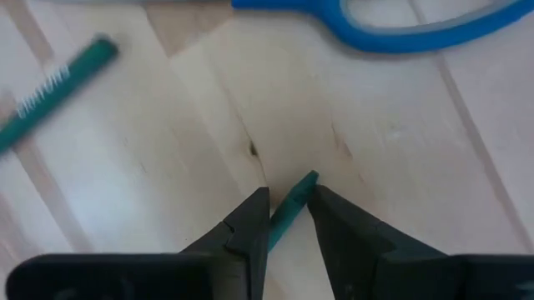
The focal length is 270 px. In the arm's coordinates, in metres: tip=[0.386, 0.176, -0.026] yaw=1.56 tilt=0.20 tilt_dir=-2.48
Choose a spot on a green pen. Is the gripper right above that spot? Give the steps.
Green pen: at (73, 75)
Spot straight below the gripper: (293, 197)
Error right in the picture ≈ -0.076 m
Error up in the picture ≈ 0.047 m
Picture right, in the arm's axes = (cos(yaw), sin(yaw)) = (cos(1.56), sin(1.56)) = (0.011, 1.000)
Picture up, in the arm's axes = (-sin(yaw), cos(yaw)) = (-1.000, 0.011)
Move = error right × picture right + error up × picture up = -0.076 × (0.011, 1.000) + 0.047 × (-1.000, 0.011) = (-0.048, -0.075) m
New position = tip + move = (0.386, 0.176) + (-0.048, -0.075) = (0.338, 0.101) m
Distance to move = √((-0.048)² + (-0.075)²) = 0.089 m
Lined up (within 0.02 m)? 0.089 ≥ 0.02, so no
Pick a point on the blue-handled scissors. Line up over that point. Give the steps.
Blue-handled scissors: at (436, 36)
Spot straight below the gripper: (293, 197)
Error right in the picture ≈ 0.040 m
Error up in the picture ≈ 0.057 m
Picture right, in the arm's axes = (cos(yaw), sin(yaw)) = (cos(1.56), sin(1.56)) = (0.011, 1.000)
Picture up, in the arm's axes = (-sin(yaw), cos(yaw)) = (-1.000, 0.011)
Move = error right × picture right + error up × picture up = 0.040 × (0.011, 1.000) + 0.057 × (-1.000, 0.011) = (-0.057, 0.041) m
New position = tip + move = (0.386, 0.176) + (-0.057, 0.041) = (0.329, 0.217) m
Distance to move = √((-0.057)² + 0.041²) = 0.070 m
Already lined up (within 0.02 m)? 0.070 ≥ 0.02, so no
